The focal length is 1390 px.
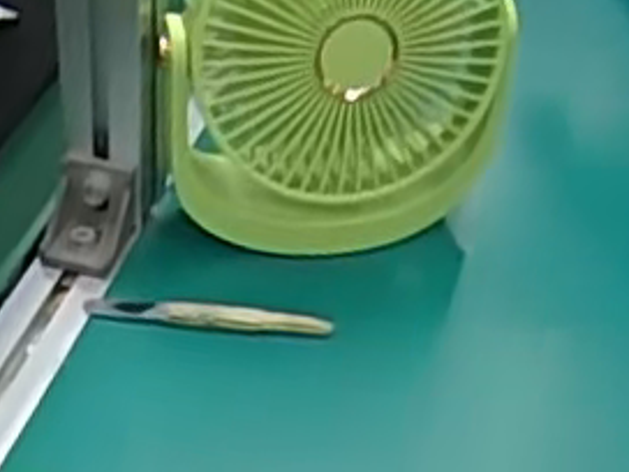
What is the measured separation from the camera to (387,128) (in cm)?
68.7

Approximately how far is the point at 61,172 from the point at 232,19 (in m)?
0.12

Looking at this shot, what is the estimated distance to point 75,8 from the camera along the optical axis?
647mm

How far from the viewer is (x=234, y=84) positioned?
2.105 feet

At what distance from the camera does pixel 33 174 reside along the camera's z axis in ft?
2.23

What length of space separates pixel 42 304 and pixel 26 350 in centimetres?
3.2

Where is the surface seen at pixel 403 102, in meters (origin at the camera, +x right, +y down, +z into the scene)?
(0.042, -0.063, 0.664)

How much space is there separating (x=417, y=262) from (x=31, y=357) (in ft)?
0.67

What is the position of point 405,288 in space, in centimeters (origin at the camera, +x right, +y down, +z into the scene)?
(4.6, 2.6, 70.2)

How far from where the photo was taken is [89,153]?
0.67m

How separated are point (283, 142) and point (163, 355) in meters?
0.12

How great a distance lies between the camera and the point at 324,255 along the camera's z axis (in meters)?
0.69

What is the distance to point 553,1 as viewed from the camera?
37.20 inches

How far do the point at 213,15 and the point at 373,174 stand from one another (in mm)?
127

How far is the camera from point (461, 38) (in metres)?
0.65

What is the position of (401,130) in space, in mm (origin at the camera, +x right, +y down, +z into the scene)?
(43, -52, 692)

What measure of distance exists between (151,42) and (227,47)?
0.115ft

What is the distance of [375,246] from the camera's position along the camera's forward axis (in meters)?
0.70
